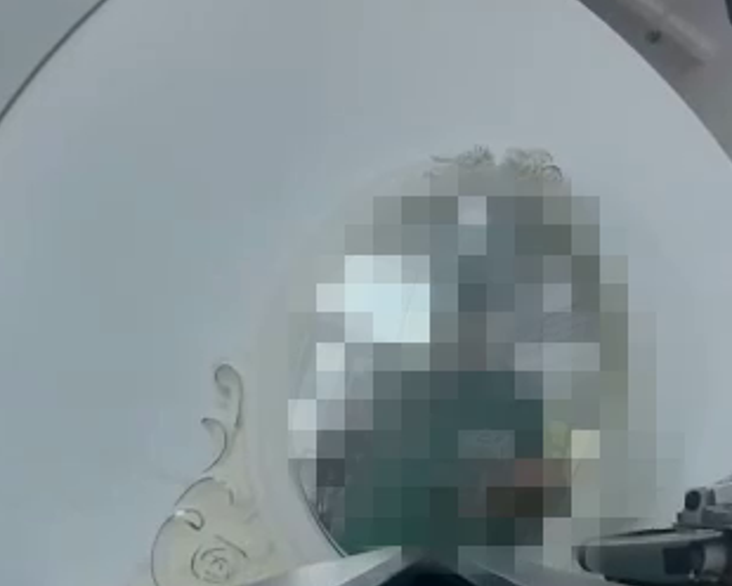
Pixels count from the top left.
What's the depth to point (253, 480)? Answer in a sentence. Point (253, 480) has a depth from the camera of 0.354 metres.
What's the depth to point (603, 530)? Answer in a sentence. Point (603, 530) has a depth from the camera of 0.341 metres.
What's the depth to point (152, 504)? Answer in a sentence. Point (152, 504) has a depth from the camera of 0.345 metres.
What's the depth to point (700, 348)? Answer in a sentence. Point (700, 348) has a depth from the camera of 0.461 metres.
